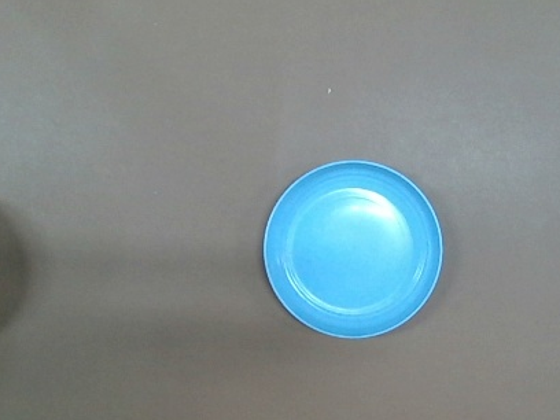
Input: What's the straight distance from point (195, 67) over to point (262, 286)? [mm]
Output: 257 mm
Input: Distance of point (262, 286) from the lens? [mm]
Output: 617 mm
Input: I want to know how far point (92, 143) is from point (387, 70). [mm]
Output: 346 mm
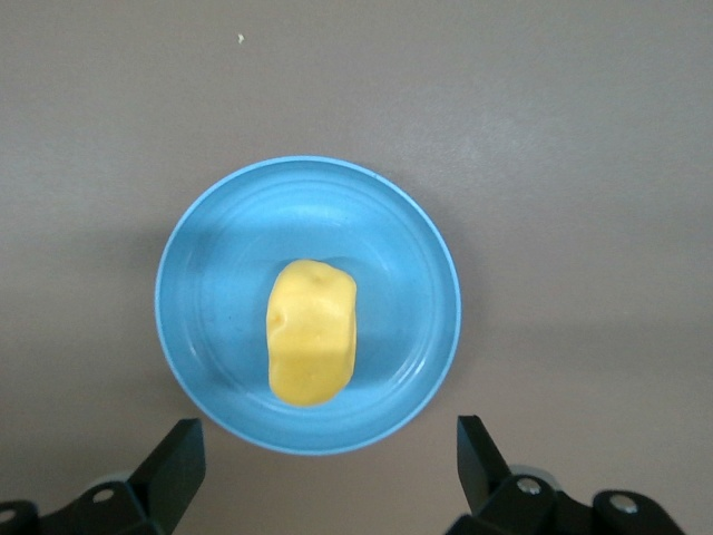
Input: What's the straight distance from point (21, 174) over to point (476, 70)? [mm]
Output: 310 mm
Input: Distance of point (21, 174) from the lens? [mm]
Output: 291 mm
Input: I want to know how far point (282, 377) is from point (633, 485). [mm]
Output: 268 mm
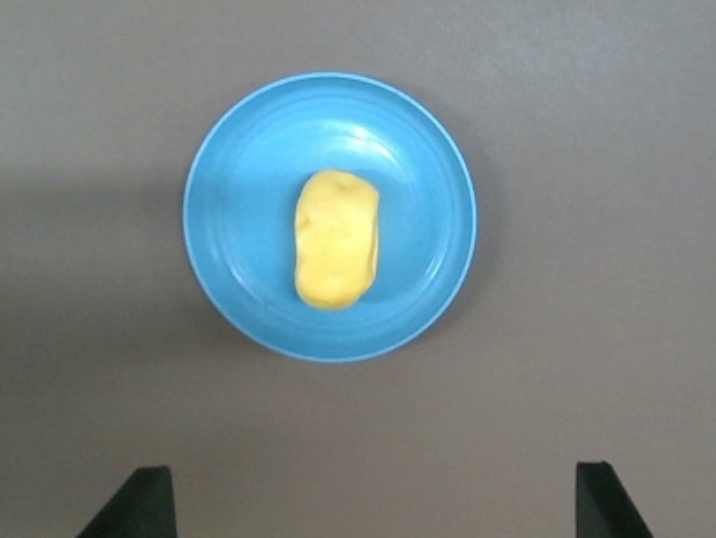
Input: What's the straight distance from point (297, 159) over to point (76, 418)? [mm]
Output: 258 mm
Input: Distance of point (498, 157) from the lens? [mm]
Output: 463 mm
Input: I want to know how far point (154, 175) is from point (537, 55). [mm]
Output: 276 mm
